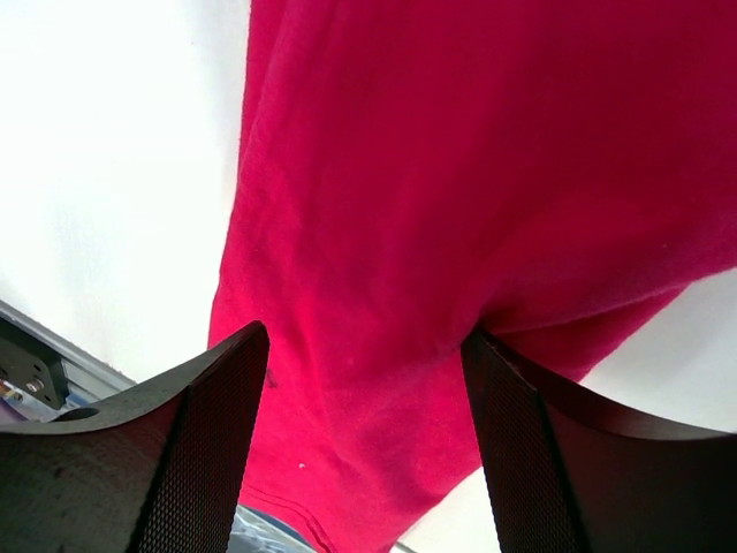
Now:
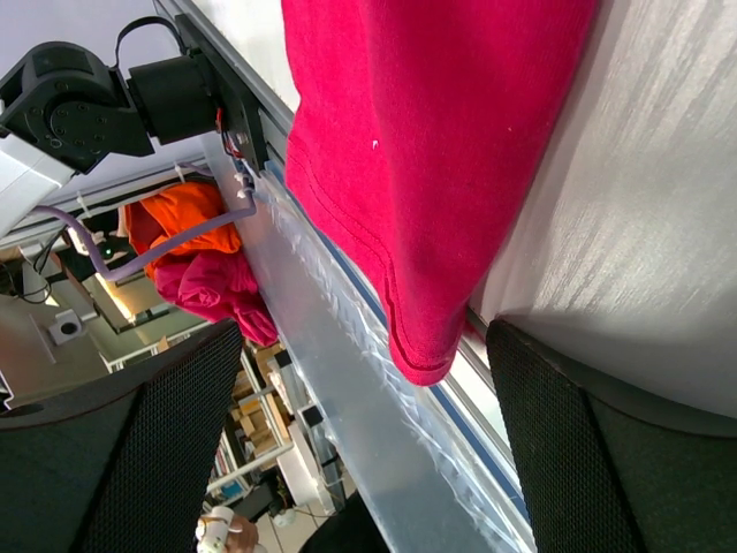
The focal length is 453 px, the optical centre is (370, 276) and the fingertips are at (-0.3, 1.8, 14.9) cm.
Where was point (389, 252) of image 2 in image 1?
[310, 511]
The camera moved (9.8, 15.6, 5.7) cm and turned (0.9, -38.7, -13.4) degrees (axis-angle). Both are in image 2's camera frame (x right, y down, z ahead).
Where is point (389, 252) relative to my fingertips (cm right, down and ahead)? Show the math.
In image 1: (310, 511)
Lens distortion: small
Without the rotation = (310, 511) rotated by (-0.9, 38.7, 13.4) degrees = (574, 563)
Shift in y = 563 - 252 = 311 px
Pixels from centre = 563 - 276 = 287 px
Depth = (focal length × move down - pixels from centre × move ahead) / shift = (453 × 15.6 - 287 × 5.7) / 311 = (7066.8 - 1635.9) / 311 = 5430.9 / 311 = 17.5 cm
Right of the camera = (x - centre x) × depth / focal length = (389 - 370) × 17.5 / 453 = 0.7 cm
Down from the camera = (y - centre y) × depth / focal length = (252 - 276) × 17.5 / 453 = -0.9 cm
Offset = (right, down, depth) - fingertips = (0.7, -0.9, 17.5) - (-0.3, 1.8, 14.9) = (1.0, -2.7, 2.6) cm
Between the fingers? no
